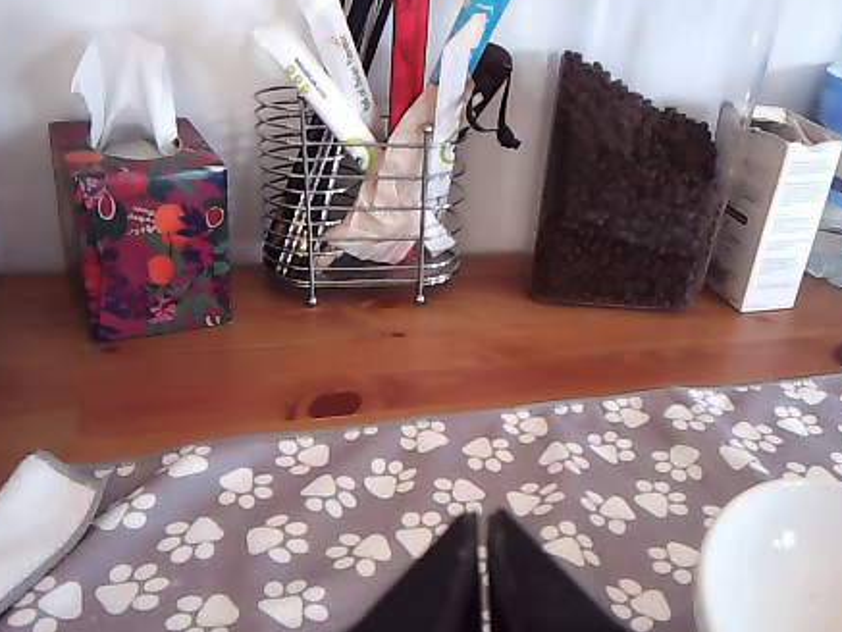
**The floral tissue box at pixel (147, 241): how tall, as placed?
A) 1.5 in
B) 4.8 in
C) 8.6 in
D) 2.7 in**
B) 4.8 in

